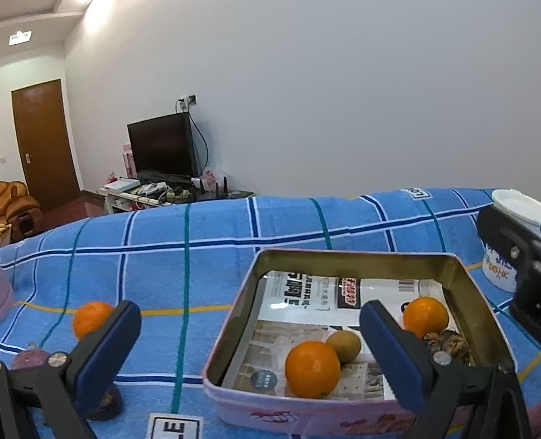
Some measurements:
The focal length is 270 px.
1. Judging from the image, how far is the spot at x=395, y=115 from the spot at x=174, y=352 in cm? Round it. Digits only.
120
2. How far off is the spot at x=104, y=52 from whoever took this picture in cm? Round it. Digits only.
198
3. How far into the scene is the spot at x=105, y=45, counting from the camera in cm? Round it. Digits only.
194
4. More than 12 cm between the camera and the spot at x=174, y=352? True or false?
true
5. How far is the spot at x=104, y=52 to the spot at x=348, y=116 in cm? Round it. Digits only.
262
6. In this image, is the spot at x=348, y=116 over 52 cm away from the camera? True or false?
true
